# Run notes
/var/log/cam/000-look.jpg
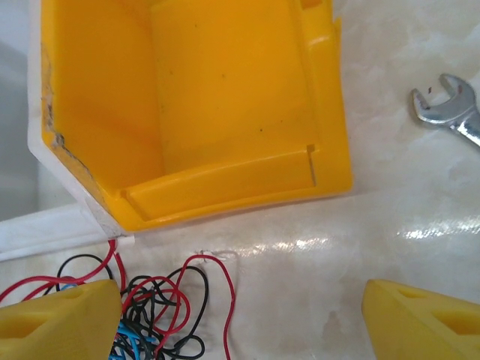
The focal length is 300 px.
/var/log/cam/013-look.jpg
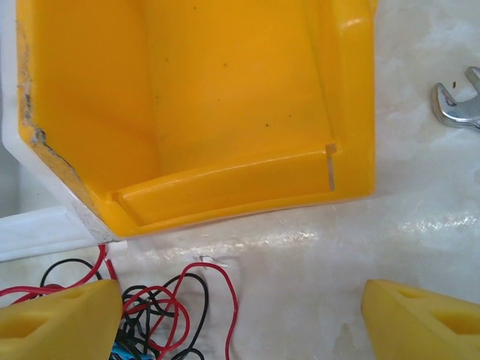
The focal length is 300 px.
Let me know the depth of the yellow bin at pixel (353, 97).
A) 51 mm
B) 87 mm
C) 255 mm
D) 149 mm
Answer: B) 87 mm
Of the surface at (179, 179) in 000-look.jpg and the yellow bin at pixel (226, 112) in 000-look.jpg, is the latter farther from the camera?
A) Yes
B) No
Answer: A) Yes
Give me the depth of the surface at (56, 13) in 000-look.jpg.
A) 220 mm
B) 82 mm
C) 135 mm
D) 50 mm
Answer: C) 135 mm
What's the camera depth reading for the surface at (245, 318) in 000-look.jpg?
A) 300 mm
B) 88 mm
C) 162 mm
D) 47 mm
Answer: C) 162 mm
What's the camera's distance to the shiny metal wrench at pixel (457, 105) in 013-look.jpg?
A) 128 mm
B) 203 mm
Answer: A) 128 mm
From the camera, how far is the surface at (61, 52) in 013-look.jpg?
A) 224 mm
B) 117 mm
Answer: B) 117 mm
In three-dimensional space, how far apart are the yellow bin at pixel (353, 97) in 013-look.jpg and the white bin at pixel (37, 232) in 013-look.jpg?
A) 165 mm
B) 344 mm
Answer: A) 165 mm
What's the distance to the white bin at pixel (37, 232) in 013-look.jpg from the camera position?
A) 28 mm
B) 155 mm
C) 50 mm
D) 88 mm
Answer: B) 155 mm
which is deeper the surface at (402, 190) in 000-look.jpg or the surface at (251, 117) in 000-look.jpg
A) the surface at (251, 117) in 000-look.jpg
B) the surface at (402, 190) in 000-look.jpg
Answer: A) the surface at (251, 117) in 000-look.jpg
